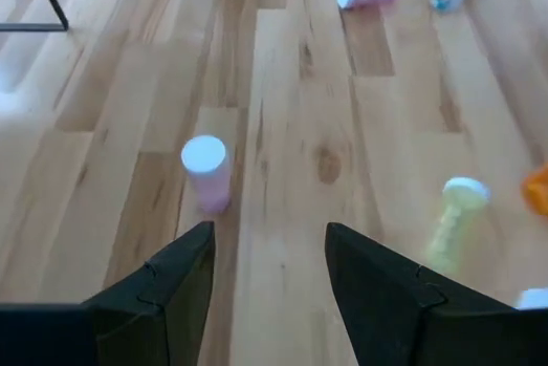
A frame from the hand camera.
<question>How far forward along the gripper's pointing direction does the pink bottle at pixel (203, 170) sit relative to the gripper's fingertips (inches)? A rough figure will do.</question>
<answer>3 inches</answer>
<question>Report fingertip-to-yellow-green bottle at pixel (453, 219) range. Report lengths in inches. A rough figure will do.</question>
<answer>7 inches</answer>
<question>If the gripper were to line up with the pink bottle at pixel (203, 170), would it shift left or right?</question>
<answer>Left</answer>
